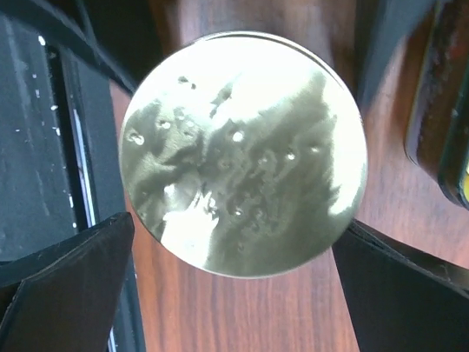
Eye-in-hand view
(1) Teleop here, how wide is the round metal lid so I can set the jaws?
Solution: 0.079 m
